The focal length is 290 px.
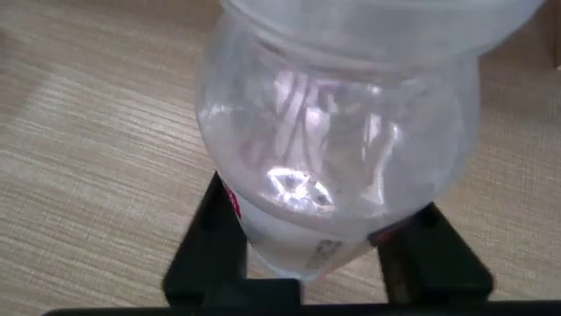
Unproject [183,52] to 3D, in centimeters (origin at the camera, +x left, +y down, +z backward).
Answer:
(8.3, -9.0, -24.7)

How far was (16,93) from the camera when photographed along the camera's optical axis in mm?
234

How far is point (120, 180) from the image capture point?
211 millimetres

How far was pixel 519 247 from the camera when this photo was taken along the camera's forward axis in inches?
7.85

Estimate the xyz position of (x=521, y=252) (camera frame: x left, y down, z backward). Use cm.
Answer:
(-16.8, 6.7, -19.8)

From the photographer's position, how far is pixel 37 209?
20.4 centimetres

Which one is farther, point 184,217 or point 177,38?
point 177,38

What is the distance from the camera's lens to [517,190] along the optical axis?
21.2 centimetres

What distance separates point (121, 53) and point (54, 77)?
57 millimetres

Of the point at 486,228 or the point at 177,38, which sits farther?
the point at 177,38

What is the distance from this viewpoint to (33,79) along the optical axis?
238 millimetres

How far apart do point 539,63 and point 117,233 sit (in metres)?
0.364

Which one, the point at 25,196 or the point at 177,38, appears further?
the point at 177,38

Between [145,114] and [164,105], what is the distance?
0.016 metres

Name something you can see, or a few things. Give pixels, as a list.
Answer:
- bottle (337, 175)

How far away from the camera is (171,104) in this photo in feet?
0.757

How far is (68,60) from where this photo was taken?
24.4 centimetres

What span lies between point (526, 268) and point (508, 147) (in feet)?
0.290
